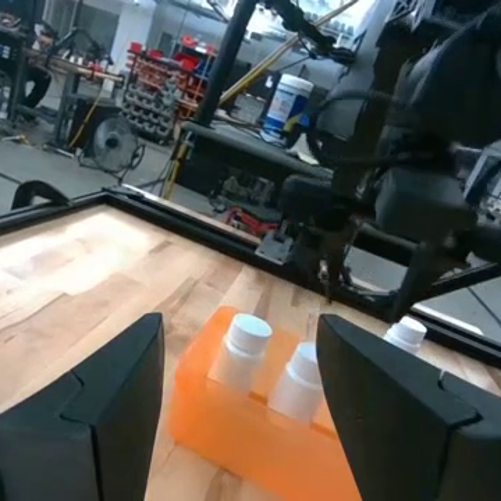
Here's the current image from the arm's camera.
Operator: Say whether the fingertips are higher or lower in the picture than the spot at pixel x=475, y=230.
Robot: lower
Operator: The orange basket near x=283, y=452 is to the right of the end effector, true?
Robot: yes
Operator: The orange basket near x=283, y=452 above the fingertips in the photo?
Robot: no
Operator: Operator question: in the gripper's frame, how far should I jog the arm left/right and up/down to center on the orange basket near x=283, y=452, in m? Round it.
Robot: 0.05m to the right, 0.18m down
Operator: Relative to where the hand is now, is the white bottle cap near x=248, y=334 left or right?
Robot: right
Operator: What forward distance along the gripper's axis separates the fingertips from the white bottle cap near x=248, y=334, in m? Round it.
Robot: 0.24m
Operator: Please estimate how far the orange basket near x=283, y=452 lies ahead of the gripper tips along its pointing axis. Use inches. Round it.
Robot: 6in
